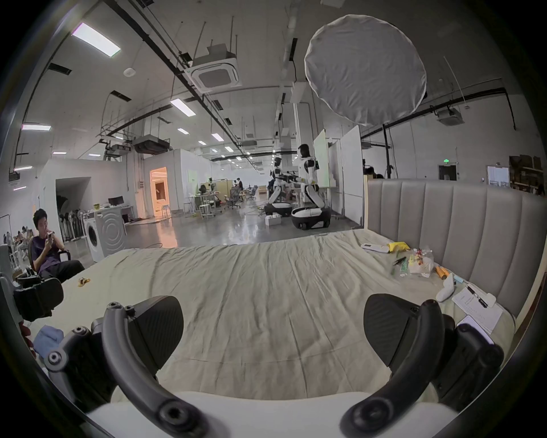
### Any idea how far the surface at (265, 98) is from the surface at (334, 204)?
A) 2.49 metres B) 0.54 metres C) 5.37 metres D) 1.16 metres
C

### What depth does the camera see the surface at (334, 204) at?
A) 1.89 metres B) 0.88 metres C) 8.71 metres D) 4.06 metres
D

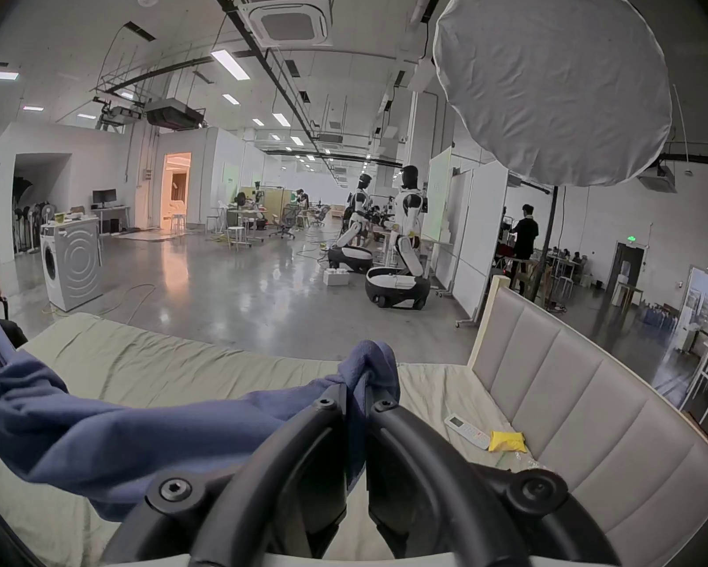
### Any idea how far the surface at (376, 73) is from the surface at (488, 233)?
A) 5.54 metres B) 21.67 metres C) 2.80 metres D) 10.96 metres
A

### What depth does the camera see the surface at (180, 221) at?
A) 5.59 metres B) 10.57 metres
A

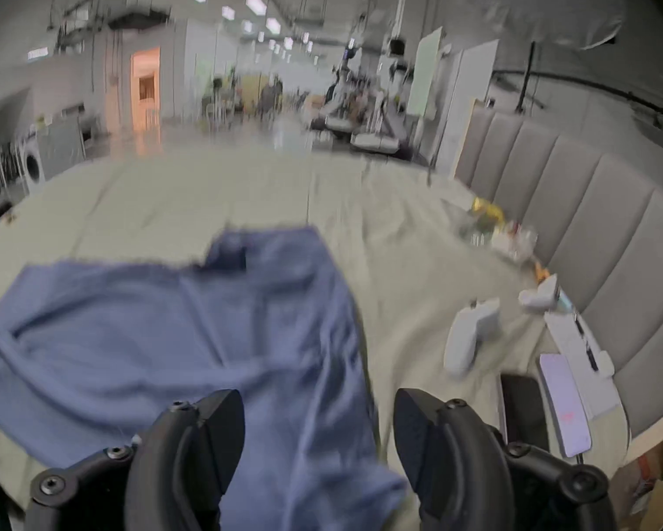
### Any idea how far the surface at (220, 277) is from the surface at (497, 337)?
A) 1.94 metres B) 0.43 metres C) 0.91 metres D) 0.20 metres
B

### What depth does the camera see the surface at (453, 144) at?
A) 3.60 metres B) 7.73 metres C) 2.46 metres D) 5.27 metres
C

